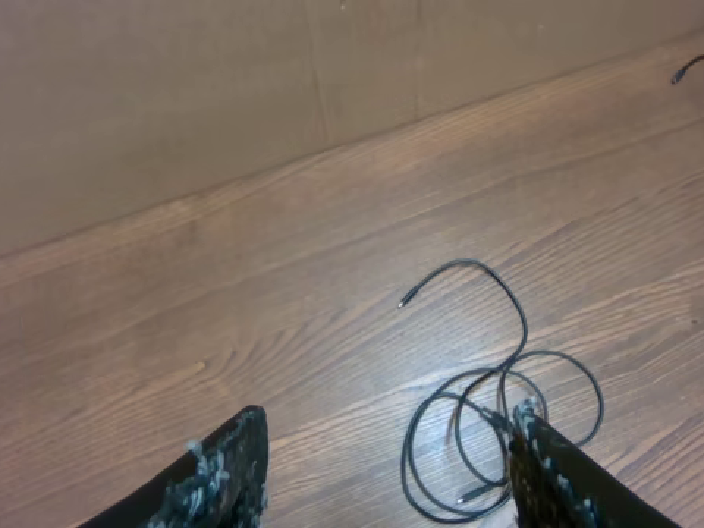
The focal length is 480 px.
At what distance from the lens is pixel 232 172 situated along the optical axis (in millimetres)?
721

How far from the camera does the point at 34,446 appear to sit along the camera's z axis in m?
0.586

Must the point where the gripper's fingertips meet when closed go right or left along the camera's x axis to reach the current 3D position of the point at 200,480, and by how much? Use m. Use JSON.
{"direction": "left", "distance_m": 0.029}

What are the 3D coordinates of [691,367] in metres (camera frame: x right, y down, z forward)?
(0.414, 0.126, 0.542)

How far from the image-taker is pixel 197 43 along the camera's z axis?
540 mm

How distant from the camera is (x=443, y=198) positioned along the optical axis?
2.247ft

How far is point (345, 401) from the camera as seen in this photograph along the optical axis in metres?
0.570

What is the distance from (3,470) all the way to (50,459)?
0.052 metres

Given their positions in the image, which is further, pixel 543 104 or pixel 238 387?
pixel 543 104

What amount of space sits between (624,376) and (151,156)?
65.9cm

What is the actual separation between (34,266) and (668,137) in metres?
0.953

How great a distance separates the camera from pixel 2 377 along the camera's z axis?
0.629m

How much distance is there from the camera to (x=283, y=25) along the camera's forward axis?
1.815 ft

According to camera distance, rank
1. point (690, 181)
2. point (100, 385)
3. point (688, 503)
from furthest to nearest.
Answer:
point (690, 181) > point (100, 385) > point (688, 503)

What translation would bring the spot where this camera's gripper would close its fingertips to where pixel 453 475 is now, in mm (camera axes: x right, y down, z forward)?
(106, 202, 425)

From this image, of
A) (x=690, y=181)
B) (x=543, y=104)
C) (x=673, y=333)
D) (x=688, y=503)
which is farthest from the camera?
(x=543, y=104)

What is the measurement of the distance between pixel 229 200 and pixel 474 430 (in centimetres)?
46.6

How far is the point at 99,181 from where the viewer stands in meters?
0.657

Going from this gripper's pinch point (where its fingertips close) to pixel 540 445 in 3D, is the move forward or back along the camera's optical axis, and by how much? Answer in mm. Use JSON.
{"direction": "back", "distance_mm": 19}

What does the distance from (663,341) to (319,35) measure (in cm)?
56.6

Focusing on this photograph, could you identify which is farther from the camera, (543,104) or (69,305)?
(543,104)

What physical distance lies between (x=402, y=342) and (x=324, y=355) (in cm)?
9.8

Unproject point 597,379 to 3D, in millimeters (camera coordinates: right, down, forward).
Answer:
(296, 139, 548)

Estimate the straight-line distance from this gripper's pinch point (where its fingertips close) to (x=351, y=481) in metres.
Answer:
0.482

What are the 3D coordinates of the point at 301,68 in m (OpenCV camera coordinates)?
(-0.062, -0.247, 0.610)

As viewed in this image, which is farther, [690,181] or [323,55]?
[690,181]

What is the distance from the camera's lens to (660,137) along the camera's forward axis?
698 mm
